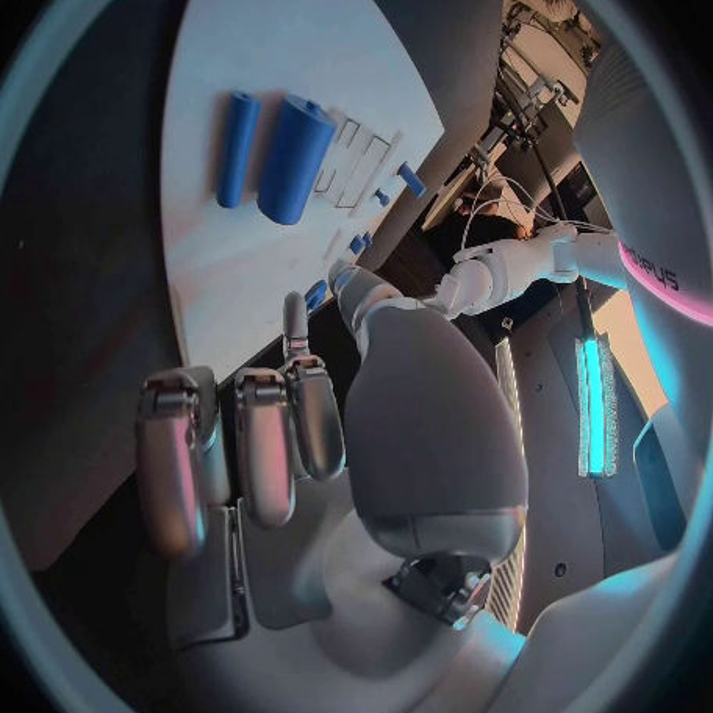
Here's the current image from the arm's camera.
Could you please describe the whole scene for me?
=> A robotic hand with grey fingers is in the foreground, near a white surface holding several blue pieces. Behind it are a white robot arm, part of a robot's body and a glowing cyan light. The background has cables and assorted equipment, and the view is framed by a round, dark edge.
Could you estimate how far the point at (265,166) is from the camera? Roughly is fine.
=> 10 centimeters
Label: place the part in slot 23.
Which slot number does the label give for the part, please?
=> The label says the part should go in slot 23.
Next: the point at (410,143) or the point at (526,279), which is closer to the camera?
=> The point at (410,143)
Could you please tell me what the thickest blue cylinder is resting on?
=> The thickest blue cylinder is resting on a white surface.
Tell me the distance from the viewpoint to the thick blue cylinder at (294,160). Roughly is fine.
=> 9 centimeters
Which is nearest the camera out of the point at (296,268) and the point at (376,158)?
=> The point at (376,158)
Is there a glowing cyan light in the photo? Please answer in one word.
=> Yes
